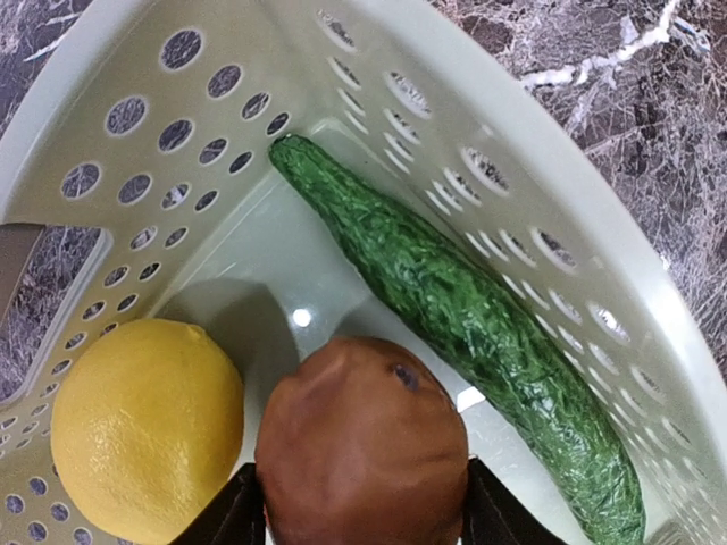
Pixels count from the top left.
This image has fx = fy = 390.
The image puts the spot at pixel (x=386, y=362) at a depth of 8.2 centimetres.
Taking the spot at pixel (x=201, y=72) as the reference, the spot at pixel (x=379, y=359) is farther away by 2.4 centimetres.
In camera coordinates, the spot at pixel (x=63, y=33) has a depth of 12.5 centimetres.
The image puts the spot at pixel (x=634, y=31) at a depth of 10.0 centimetres.
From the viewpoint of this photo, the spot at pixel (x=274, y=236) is 12.2 centimetres away.
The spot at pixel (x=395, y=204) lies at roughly 10.0 centimetres from the camera.
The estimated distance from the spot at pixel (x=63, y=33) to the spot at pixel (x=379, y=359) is 20.2 centimetres.
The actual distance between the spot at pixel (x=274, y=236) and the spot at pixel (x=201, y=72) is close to 6.7 centimetres.
